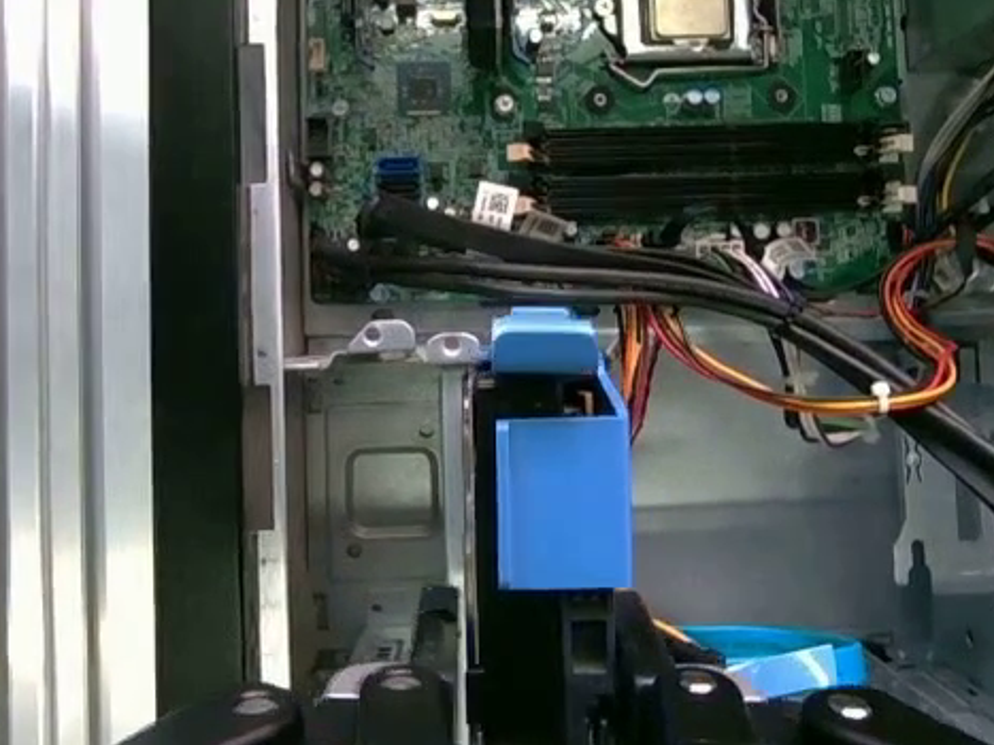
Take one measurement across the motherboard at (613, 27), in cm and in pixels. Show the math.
True size ≈ 24.6 cm
Endpoints: (307, 27), (899, 27)
Apparent size = 899 − 307 = 592 px
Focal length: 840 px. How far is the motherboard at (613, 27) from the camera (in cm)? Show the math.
Depth = focal length × true size ÷ apparent size = 840 × 24.6 ÷ 592 = 34.9 cm
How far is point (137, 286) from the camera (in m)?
0.353
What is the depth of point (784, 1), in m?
0.349
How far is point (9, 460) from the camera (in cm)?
34.9
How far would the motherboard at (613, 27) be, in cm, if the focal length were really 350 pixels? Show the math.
Depth = focal length × true size ÷ apparent size = 350 × 24.6 ÷ 592 = 14.5 cm
